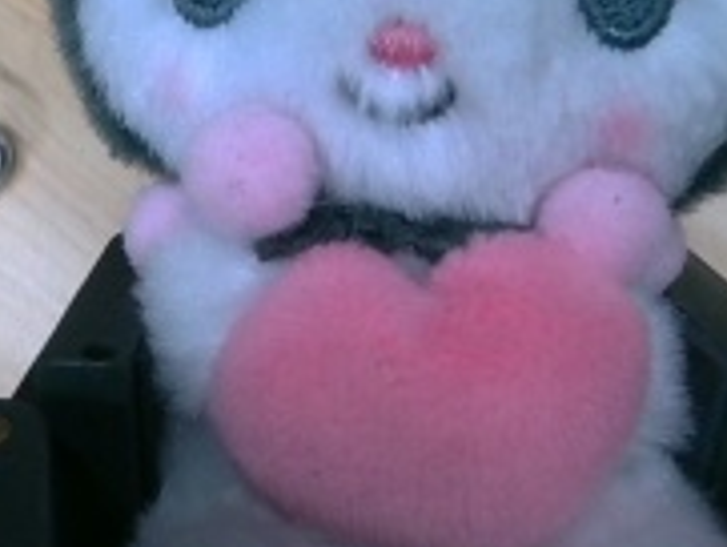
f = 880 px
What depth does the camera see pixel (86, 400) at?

7.4 cm

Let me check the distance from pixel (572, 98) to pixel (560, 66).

0.3 cm

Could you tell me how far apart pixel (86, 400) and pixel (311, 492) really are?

2.1 cm

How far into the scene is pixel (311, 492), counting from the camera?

7.0 cm

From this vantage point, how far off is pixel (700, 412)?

8.1 cm

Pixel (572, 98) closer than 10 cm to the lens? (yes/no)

Yes

